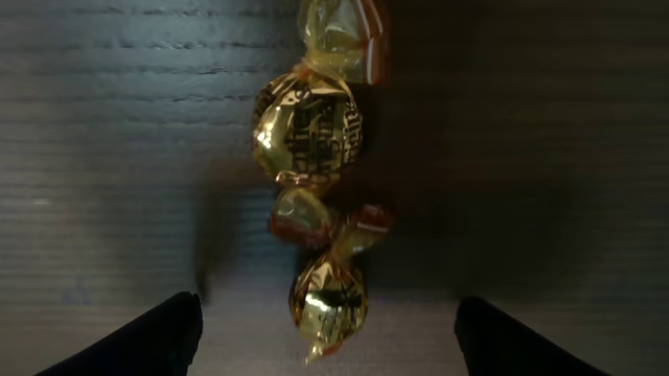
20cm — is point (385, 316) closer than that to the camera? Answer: yes
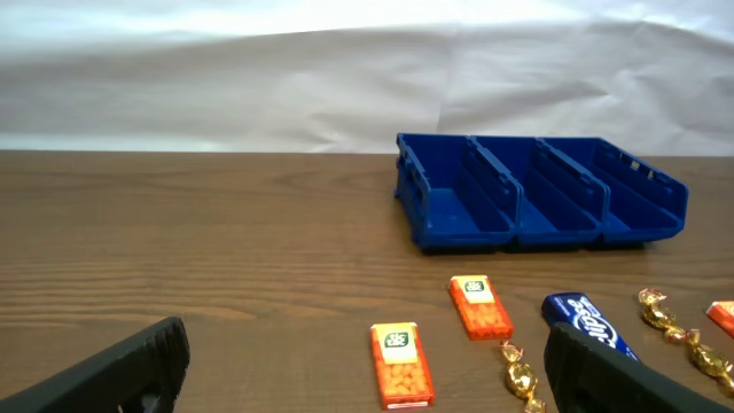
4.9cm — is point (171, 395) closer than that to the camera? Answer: no
